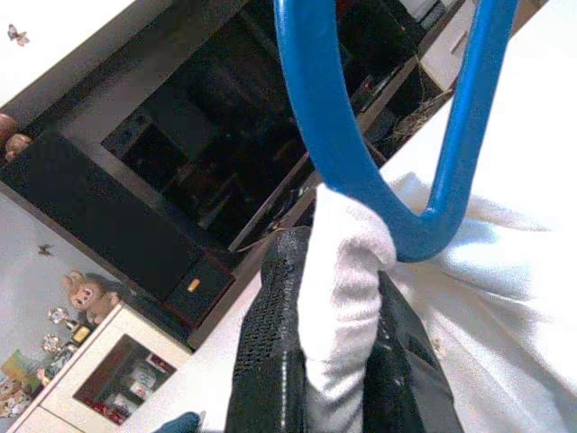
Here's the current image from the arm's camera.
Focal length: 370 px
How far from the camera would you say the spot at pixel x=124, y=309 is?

1.128 meters

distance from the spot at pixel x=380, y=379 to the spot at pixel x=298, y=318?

0.017 meters

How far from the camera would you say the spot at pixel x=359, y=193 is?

0.067 meters

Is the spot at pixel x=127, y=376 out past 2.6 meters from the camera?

nope

